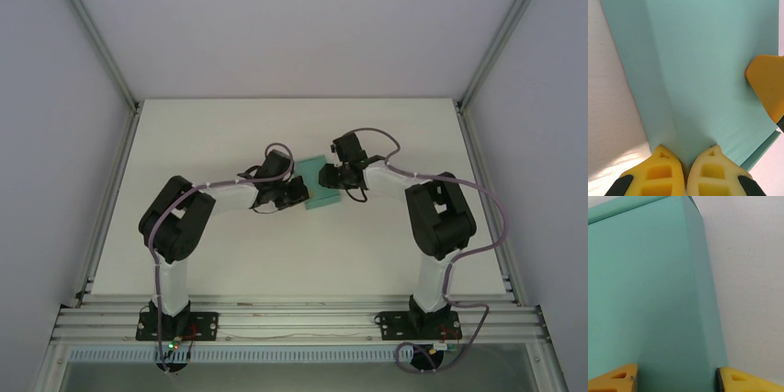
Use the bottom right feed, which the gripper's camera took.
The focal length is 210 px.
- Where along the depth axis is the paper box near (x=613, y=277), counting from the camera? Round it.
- 10 centimeters
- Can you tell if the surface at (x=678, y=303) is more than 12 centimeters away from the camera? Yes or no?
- no
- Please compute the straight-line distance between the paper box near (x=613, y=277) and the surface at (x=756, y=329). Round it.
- 8 centimeters
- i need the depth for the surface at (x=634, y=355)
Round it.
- 9 centimeters
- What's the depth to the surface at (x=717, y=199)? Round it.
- 12 centimeters
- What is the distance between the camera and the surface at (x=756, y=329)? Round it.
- 11 centimeters
